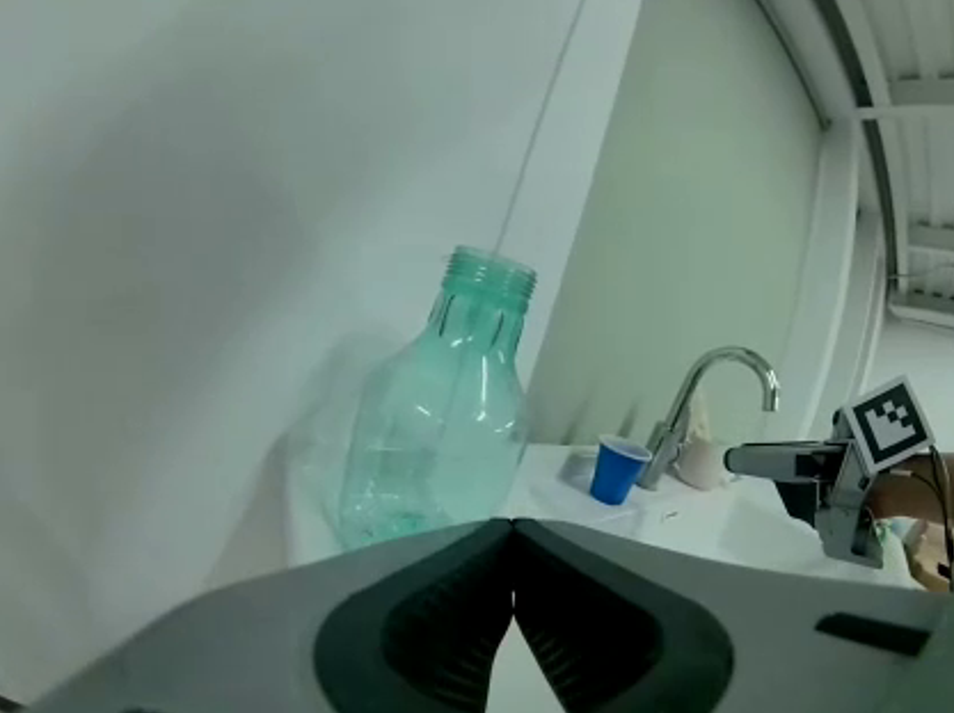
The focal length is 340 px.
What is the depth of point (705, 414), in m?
0.627
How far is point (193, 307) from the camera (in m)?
0.234
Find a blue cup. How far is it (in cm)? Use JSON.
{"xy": [623, 462], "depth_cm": 41.6}
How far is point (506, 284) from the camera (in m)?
0.223
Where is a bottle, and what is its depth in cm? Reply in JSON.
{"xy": [440, 442], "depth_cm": 20.9}
